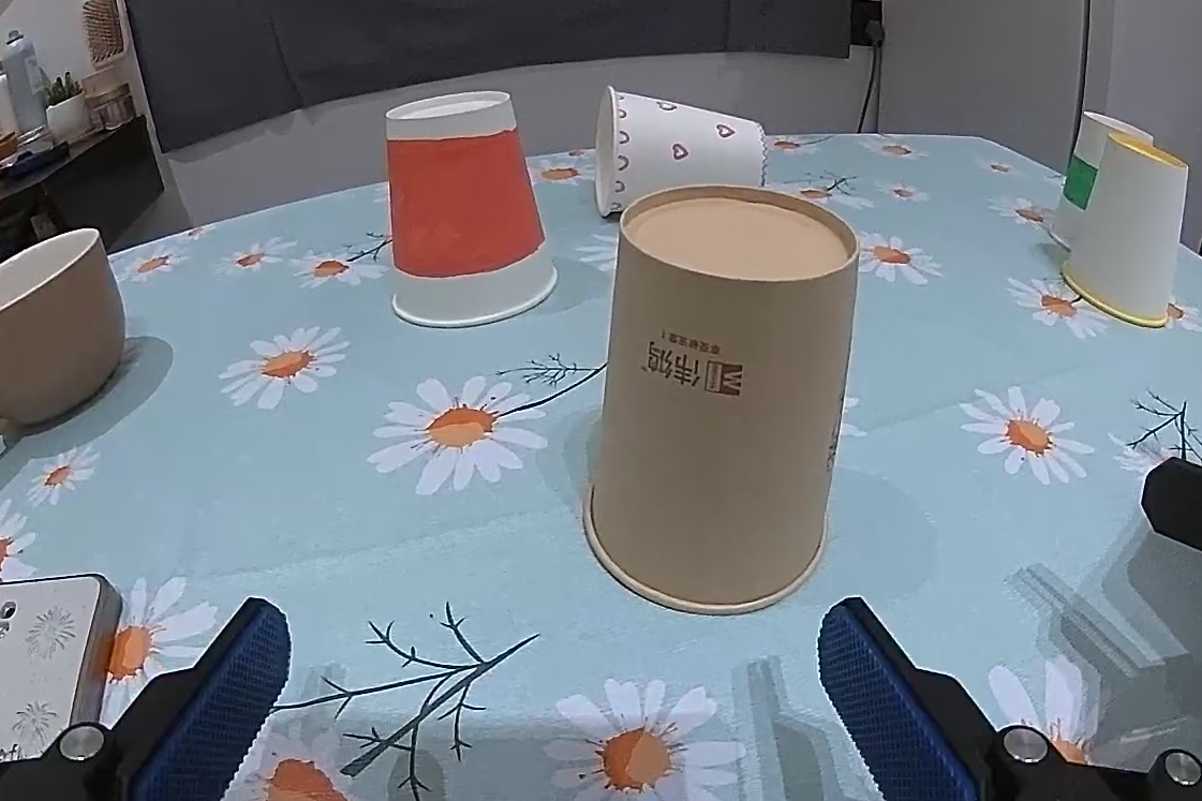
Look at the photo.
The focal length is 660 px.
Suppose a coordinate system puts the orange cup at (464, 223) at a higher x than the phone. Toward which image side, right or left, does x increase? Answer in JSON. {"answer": "right"}
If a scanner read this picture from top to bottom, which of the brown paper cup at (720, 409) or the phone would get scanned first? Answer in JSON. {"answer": "the brown paper cup"}
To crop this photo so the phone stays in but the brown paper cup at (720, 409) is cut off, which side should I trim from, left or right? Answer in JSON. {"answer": "right"}
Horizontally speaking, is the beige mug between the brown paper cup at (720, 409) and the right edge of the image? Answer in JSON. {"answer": "no"}
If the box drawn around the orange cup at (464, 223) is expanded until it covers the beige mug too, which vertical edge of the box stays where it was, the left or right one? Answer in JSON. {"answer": "right"}
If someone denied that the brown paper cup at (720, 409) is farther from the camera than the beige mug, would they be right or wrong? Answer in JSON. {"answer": "right"}
